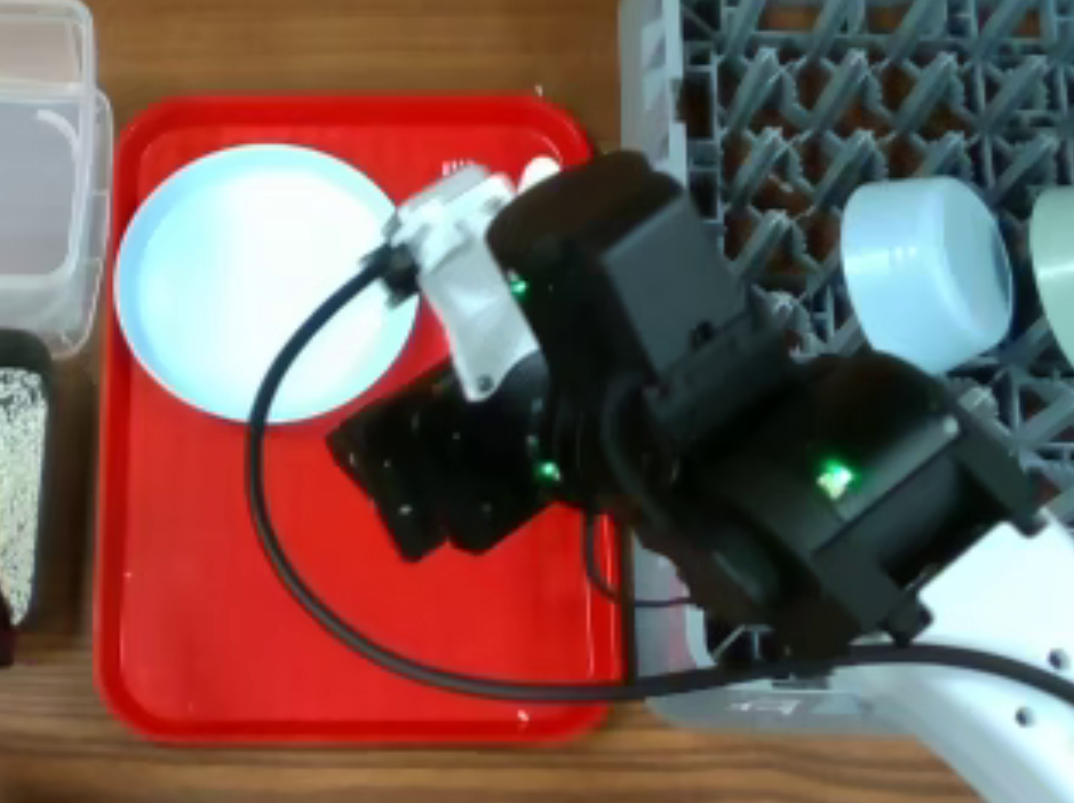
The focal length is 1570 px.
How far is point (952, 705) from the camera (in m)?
0.43
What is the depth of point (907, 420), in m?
0.44
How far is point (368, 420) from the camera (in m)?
0.59
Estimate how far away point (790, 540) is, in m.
0.44
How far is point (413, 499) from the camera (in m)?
0.60
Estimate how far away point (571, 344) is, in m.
0.50
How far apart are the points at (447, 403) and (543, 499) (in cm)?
6.0
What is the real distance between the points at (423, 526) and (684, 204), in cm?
19.5
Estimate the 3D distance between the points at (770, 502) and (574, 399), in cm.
12.2
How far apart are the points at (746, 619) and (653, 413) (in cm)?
6.9
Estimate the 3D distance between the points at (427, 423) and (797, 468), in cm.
16.9
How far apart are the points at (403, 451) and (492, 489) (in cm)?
3.7
